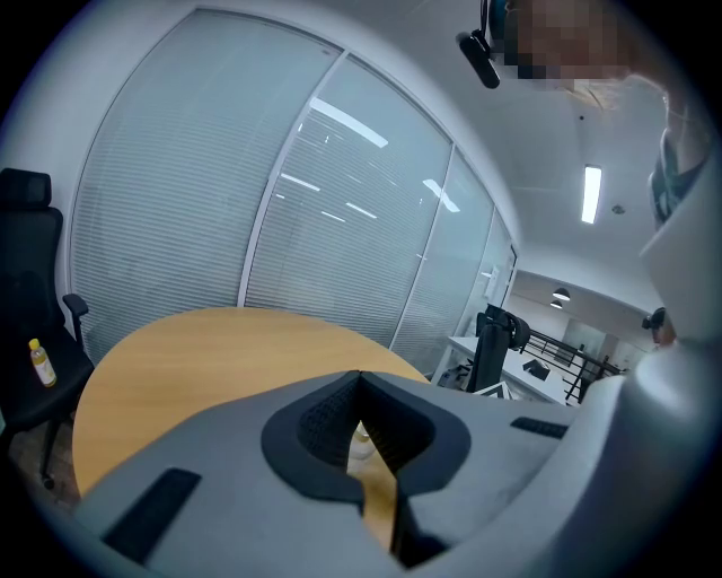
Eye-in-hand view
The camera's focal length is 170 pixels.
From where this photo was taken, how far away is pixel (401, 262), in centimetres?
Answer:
114.5 cm.
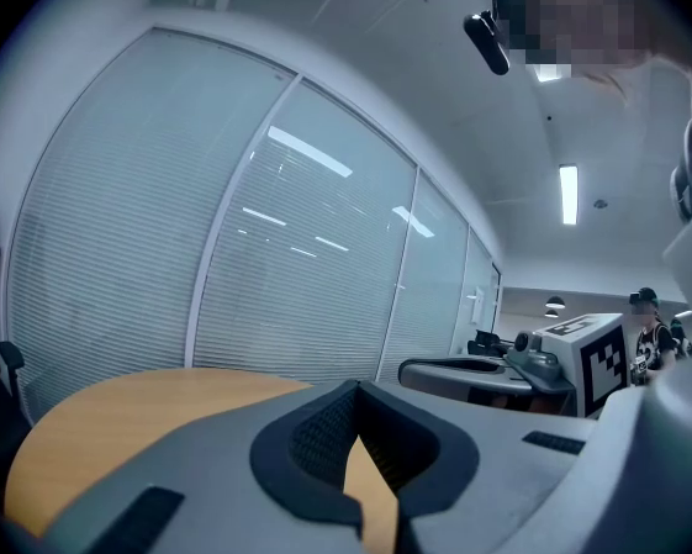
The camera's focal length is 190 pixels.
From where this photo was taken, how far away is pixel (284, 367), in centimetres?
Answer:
83.7 cm.
